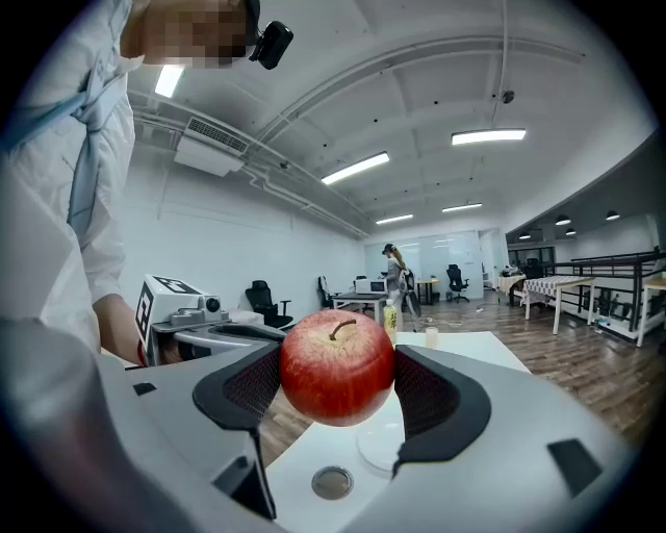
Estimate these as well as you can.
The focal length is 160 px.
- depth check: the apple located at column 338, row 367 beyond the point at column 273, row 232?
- Nope
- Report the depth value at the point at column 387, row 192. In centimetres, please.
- Its depth is about 432.4 centimetres.
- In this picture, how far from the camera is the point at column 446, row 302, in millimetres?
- Estimated at 4165 millimetres.
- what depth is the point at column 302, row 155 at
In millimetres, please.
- Roughly 2736 millimetres.
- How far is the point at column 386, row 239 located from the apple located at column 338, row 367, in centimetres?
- I get 589.8 centimetres.
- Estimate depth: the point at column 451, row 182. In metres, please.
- The camera is 3.536 metres from the point at column 451, row 182.
